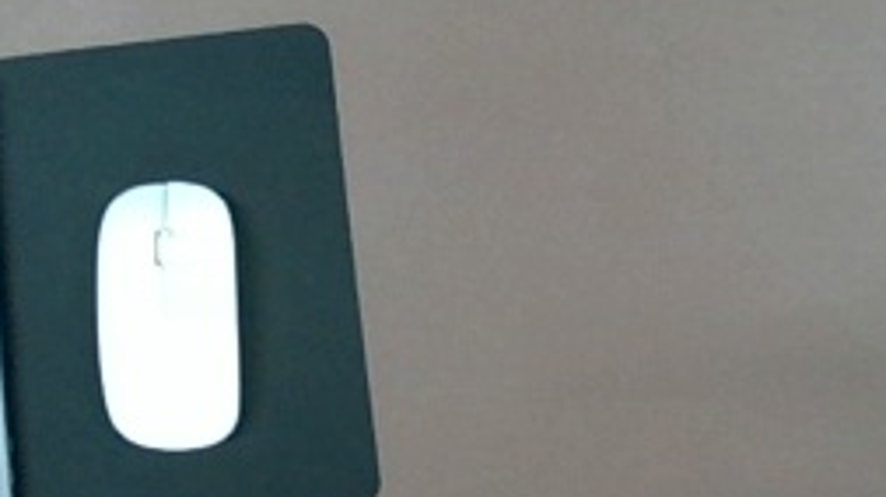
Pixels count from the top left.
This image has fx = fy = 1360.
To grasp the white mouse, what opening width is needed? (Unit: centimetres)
5.7
